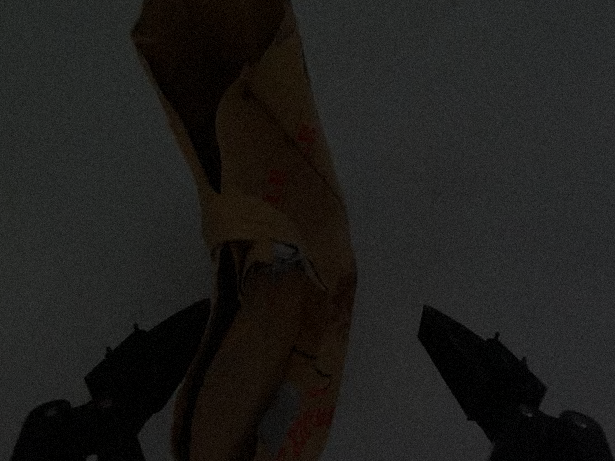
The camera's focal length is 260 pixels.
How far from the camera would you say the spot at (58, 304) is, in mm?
413 mm.
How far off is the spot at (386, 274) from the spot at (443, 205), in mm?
160 mm.
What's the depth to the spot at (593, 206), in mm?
448 mm.
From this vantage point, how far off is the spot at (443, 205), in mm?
450 mm.
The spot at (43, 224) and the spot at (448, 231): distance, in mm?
685 mm.
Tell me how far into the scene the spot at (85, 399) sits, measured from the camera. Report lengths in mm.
370 mm.
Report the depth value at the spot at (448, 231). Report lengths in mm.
437 mm.
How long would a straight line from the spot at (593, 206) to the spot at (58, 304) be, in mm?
919 mm.
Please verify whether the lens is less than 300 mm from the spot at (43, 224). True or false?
False.
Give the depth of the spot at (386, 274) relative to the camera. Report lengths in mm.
417 mm.
